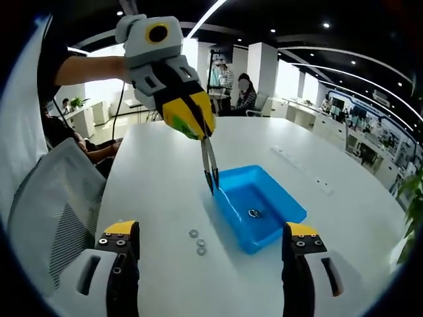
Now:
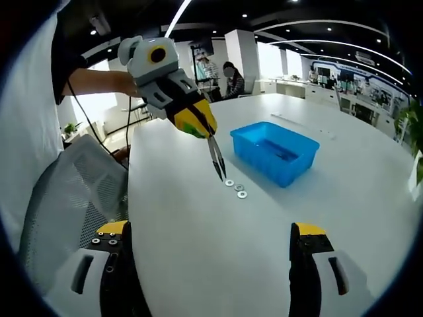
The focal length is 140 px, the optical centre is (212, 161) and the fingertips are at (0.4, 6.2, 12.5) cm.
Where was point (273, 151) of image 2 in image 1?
[254, 205]
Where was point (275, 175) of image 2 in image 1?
[243, 240]
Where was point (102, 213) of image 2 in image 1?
[76, 222]
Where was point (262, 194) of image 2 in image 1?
[223, 257]
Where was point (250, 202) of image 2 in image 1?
[207, 262]
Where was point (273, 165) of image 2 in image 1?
[244, 232]
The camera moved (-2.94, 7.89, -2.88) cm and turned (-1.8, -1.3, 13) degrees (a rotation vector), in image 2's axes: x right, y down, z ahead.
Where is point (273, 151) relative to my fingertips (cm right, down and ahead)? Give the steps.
In image 1: (254, 205)
Lens distortion: small
Without the rotation = (254, 205) rotated by (1.8, 1.3, -13) degrees = (265, 190)
Disparity in y = 190 - 151 = 39 px
Pixels from centre = 190 - 161 = 29 px
Depth = (focal length · move down - pixels from centre · move ahead) / disparity = (140 · 7.89 - 29 · (-2.88)) / 39 = (1104.6 - (-83.52)) / 39 = 1188.12 / 39 = 30.5 cm
Right of the camera ≈ 14.4 cm
Down from the camera ≈ -2.3 cm
From the fingertips = (right, down, depth) - fingertips = (14.4, -2.3, 30.5) - (0.4, 6.2, 12.5) = (14.0, -8.5, 18.0) cm
If I closed now, would that point be between the fingertips? no
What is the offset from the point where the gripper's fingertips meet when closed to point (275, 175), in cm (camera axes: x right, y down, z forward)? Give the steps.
In image 1: (243, 240)
Lens distortion: too large to triangulate
Estimated depth ≈ 22.1 cm
Right of the camera ≈ 10.7 cm
Down from the camera ≈ 2.4 cm
From the fingertips = (right, down, depth) - fingertips = (10.7, 2.4, 22.1) - (0.4, 6.2, 12.5) = (10.3, -3.8, 9.6) cm
If I closed now, would that point be between the fingertips? no
